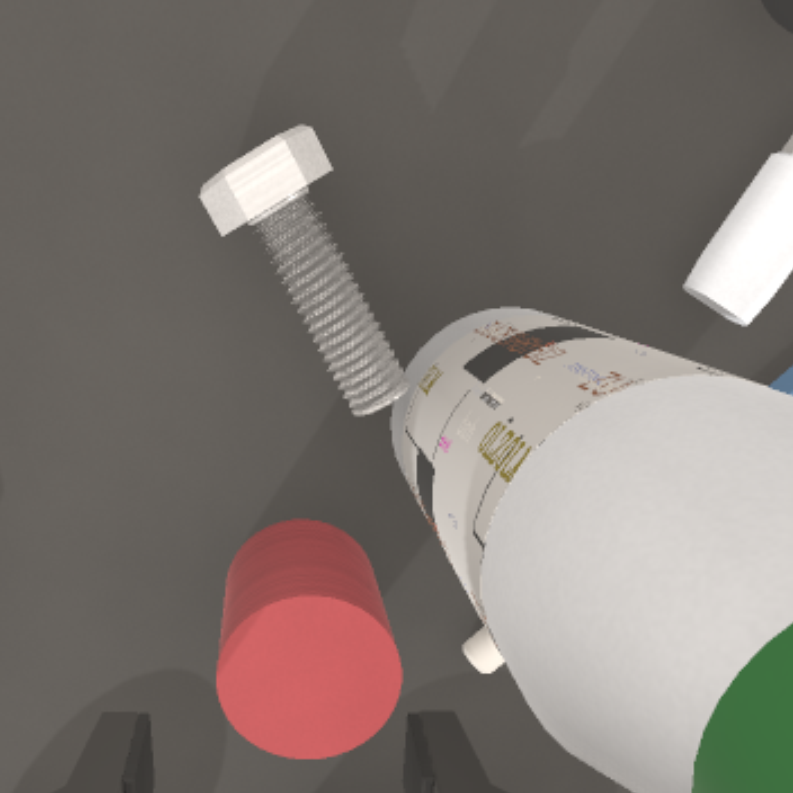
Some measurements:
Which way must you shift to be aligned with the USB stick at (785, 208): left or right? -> Right.
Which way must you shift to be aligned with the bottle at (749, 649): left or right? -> Right.
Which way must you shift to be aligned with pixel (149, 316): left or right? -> Left.
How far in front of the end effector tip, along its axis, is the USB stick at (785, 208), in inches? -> About 1.7 in.
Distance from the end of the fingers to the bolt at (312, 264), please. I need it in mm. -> About 80 mm.
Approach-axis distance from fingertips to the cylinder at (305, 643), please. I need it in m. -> About 0.008 m.
